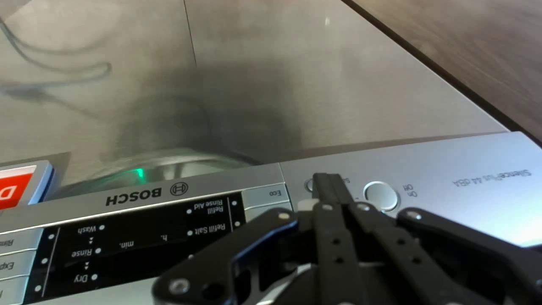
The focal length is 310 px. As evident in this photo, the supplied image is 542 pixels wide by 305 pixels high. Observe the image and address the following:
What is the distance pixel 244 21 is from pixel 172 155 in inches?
12.74

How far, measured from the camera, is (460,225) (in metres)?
0.114

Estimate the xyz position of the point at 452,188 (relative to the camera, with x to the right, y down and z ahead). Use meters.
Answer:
(0.121, 0.023, 0.210)

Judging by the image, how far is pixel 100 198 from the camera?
0.203 meters

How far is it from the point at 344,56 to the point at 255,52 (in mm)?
112

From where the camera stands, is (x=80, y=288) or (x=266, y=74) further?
(x=266, y=74)

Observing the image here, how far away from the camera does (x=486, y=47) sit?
1.281ft

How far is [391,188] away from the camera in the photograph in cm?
20.8

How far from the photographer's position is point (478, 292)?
102 millimetres

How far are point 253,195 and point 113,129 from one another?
0.166 m

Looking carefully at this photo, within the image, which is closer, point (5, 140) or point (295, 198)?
point (295, 198)

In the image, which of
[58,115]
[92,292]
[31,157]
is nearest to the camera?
[92,292]

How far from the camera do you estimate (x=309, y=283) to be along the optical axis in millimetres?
88

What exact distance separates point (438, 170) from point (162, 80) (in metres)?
0.295

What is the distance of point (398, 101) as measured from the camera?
29.8 centimetres

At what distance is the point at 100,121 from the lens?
0.298m

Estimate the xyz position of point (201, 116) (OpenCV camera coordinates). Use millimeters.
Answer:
(-68, -37, 297)

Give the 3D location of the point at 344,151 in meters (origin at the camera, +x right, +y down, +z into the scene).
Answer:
(0.057, -0.002, 0.249)

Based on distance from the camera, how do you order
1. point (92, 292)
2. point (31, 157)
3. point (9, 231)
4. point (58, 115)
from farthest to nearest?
point (58, 115) → point (31, 157) → point (9, 231) → point (92, 292)

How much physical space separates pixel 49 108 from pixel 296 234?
0.319 m

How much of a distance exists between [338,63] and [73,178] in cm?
29.0

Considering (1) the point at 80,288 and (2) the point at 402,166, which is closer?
(1) the point at 80,288

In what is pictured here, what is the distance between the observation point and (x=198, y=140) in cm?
26.9
